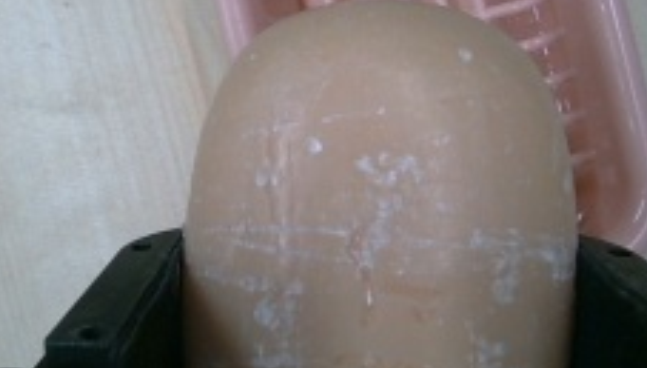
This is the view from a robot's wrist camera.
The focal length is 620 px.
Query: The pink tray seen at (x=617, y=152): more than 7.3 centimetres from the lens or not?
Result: Yes
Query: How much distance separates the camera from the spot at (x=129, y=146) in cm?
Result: 16.6
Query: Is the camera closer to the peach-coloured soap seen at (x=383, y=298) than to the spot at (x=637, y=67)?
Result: Yes
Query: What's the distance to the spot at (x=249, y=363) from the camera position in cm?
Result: 7.6
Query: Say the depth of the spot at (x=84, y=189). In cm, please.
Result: 16.6
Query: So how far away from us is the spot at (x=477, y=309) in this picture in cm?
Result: 7.4
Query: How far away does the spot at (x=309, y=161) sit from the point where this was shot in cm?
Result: 7.4
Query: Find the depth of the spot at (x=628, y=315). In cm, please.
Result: 7.5
